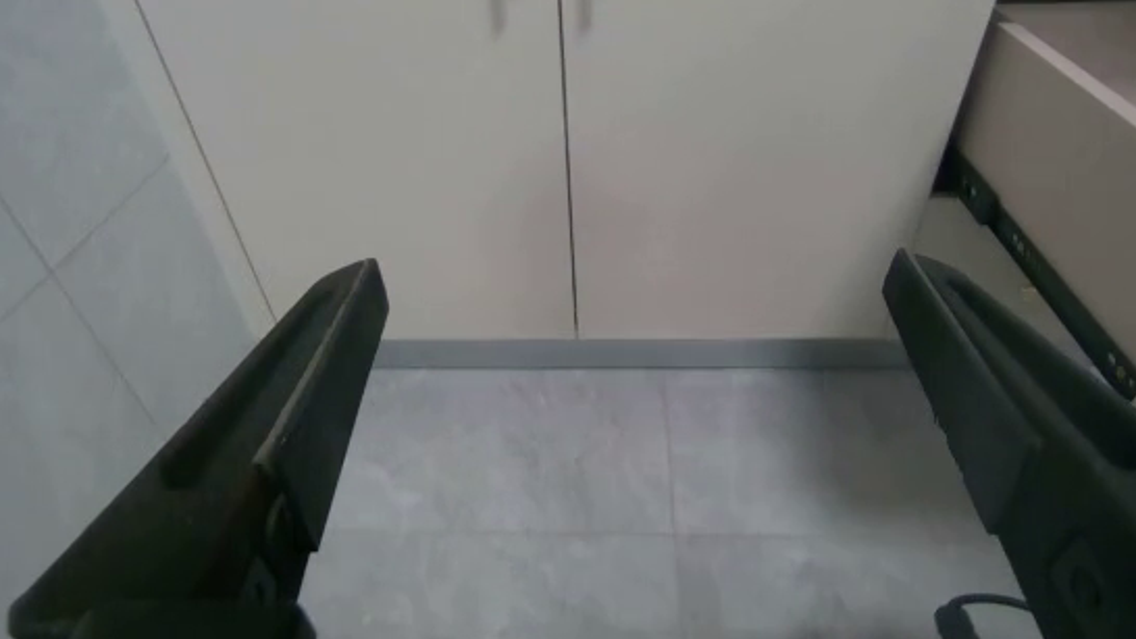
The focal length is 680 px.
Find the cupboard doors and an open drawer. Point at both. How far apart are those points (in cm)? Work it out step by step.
Cupboard doors: at (571, 92), depth ~ 68.8 cm
Open drawer: at (1112, 155), depth ~ 50.4 cm
Offset in the image plane ~ 43.0 cm
Depth offset = 68.8 - 50.4 = 18.4 cm
Total distance = sqrt(offset in the image plane**2 + depth offset**2) = sqrt(43.0**2 + 18.4**2) = 46.8 cm
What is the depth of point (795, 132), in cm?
71.5
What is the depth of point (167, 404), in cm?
72.1
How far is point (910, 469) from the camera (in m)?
0.875
